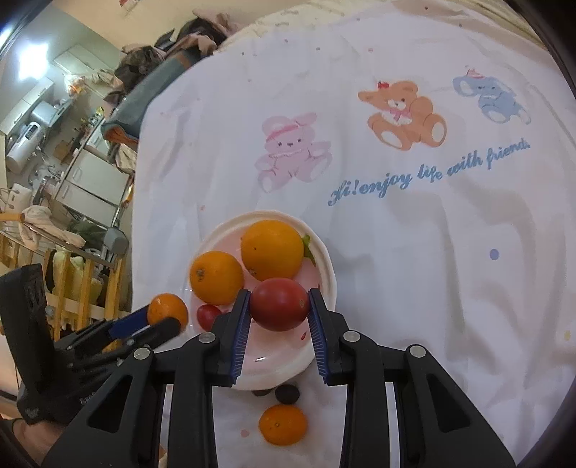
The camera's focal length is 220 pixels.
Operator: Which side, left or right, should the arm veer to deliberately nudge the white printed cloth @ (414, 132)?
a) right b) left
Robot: a
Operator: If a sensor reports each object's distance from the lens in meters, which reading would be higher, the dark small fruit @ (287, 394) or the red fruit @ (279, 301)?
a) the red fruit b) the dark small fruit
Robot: b
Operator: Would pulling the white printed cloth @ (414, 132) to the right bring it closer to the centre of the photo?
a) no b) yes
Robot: a
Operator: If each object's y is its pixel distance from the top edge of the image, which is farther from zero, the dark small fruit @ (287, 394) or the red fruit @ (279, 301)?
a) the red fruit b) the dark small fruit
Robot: b
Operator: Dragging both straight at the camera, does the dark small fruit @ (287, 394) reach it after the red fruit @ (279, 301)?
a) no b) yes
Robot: b
